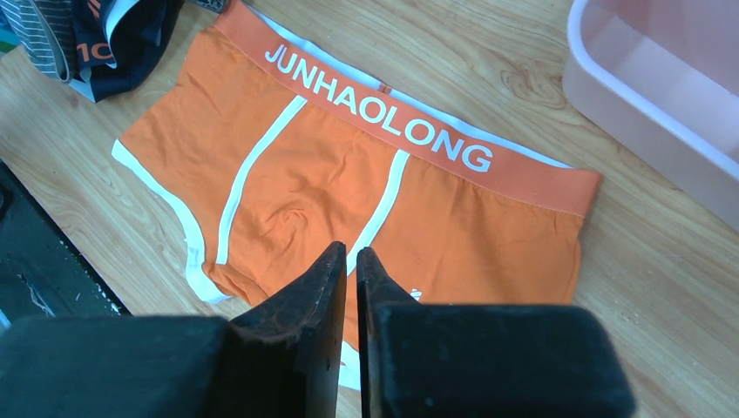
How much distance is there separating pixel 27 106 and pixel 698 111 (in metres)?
0.593

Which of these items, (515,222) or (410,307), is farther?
(515,222)

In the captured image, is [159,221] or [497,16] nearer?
[497,16]

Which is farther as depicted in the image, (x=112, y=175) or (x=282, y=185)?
(x=112, y=175)

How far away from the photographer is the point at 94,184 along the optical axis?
0.370 meters

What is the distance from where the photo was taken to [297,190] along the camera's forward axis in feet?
0.921

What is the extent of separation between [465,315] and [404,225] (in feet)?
0.765

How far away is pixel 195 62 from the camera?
0.313 meters

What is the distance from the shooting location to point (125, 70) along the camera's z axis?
0.337m

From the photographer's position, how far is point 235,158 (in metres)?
0.301

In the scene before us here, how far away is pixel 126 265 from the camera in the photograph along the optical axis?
1.172 ft

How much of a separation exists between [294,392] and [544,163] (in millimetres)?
226

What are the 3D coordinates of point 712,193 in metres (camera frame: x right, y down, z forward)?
(0.170, -0.006, 0.181)

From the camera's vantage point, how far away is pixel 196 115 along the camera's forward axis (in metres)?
0.317

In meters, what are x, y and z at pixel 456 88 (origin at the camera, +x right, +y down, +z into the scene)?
(0.063, -0.082, 0.258)

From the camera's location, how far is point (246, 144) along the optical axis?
0.299 m

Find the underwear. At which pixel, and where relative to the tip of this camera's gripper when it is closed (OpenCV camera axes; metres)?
(349, 174), offset (-0.006, -0.042, 0.126)

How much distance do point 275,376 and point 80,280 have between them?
430 millimetres
